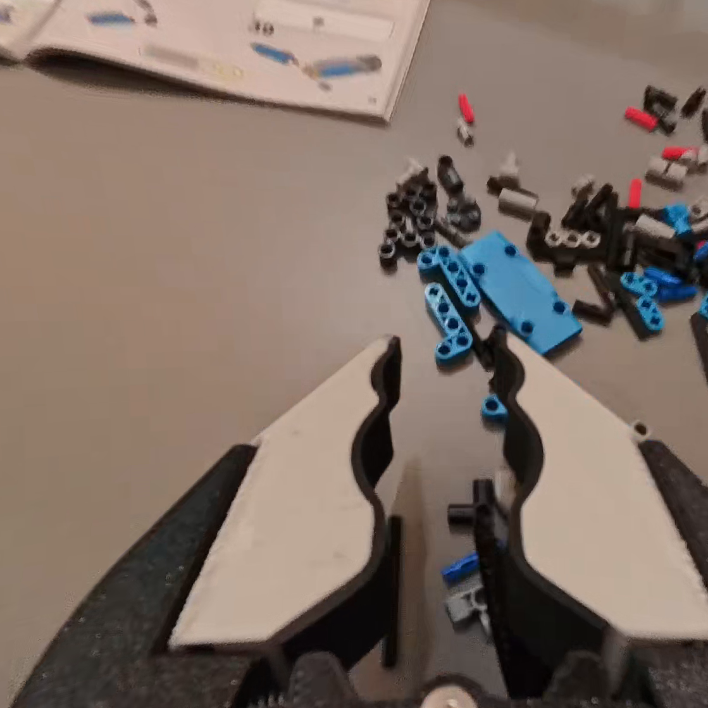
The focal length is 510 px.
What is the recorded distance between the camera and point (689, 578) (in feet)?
0.193

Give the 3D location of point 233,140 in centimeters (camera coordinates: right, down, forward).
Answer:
(-5.0, -9.7, 26.2)

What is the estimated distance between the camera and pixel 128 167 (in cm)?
26.4

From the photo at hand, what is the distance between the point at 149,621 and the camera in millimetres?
69

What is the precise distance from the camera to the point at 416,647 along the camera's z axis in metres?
0.158

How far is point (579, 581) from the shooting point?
6.2 centimetres

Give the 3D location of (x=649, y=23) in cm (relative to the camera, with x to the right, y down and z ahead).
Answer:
(16.1, -17.5, 25.9)

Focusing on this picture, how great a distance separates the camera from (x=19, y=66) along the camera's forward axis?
0.301 meters

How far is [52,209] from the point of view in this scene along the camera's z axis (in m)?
0.259

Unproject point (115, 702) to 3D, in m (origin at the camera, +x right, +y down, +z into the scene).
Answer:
(-0.025, 0.039, 0.060)

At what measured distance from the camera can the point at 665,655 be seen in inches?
2.03

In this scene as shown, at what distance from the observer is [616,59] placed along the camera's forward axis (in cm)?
25.1
